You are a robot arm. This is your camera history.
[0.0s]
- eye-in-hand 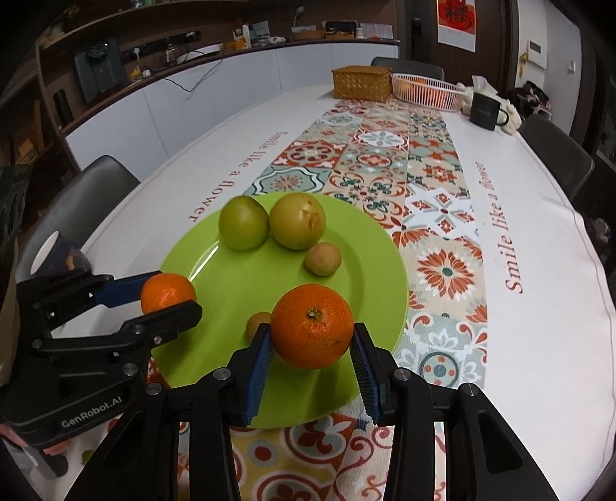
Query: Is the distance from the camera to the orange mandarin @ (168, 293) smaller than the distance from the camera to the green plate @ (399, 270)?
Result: Yes
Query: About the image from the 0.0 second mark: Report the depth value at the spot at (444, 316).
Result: 0.163 metres
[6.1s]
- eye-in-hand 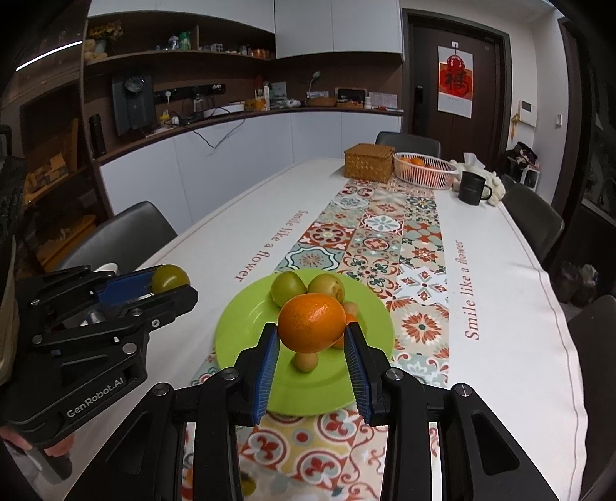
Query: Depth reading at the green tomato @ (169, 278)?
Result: 0.134 metres
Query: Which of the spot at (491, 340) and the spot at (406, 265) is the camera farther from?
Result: The spot at (406, 265)
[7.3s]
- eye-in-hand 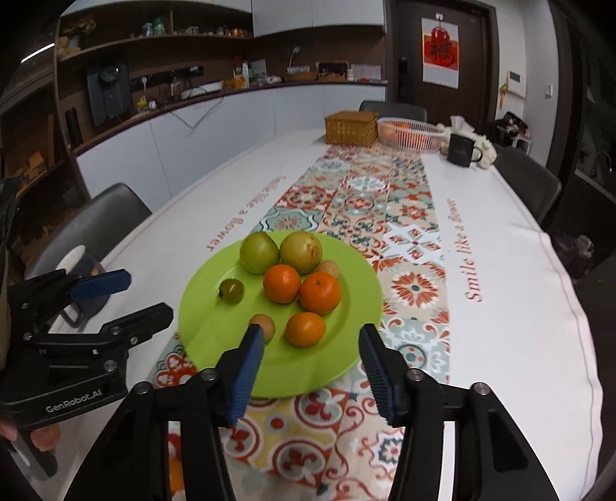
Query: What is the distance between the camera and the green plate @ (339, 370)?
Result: 0.176 metres
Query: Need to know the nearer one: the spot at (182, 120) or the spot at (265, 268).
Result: The spot at (265, 268)
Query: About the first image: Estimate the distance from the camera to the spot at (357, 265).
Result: 0.186 metres
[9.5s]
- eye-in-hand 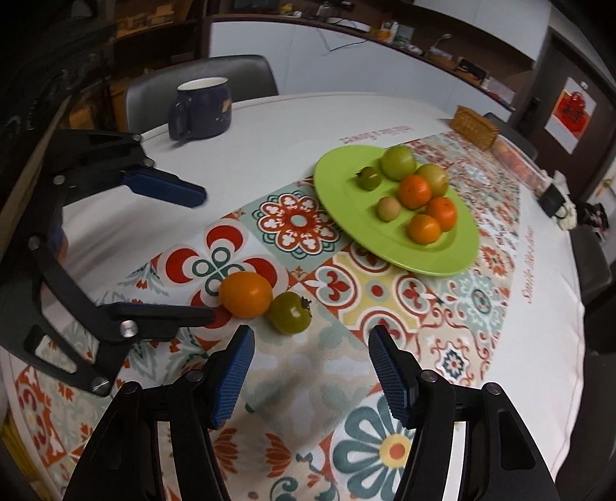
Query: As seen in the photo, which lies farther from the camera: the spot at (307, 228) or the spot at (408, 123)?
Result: The spot at (408, 123)
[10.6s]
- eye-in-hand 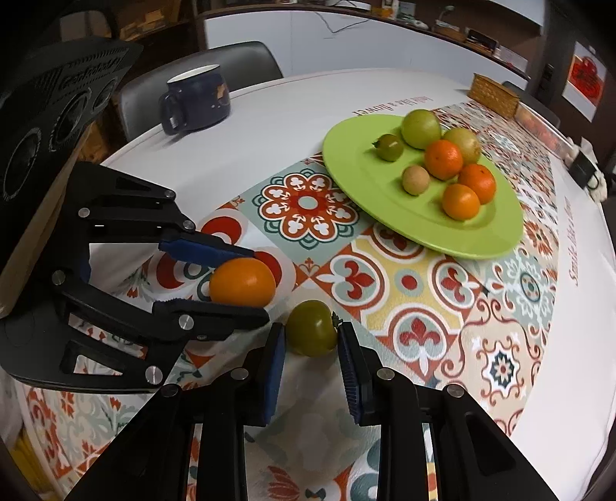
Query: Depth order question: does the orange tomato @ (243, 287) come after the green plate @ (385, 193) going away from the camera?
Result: No
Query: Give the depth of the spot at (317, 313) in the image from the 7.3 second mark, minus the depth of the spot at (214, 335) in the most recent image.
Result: 0.123 metres
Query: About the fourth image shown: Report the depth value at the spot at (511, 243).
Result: 0.292 metres
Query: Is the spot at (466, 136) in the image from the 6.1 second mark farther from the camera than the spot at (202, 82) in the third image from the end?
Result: Yes
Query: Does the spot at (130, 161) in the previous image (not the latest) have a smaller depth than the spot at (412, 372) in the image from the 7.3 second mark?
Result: No
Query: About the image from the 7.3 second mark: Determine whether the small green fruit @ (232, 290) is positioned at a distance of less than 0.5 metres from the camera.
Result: Yes
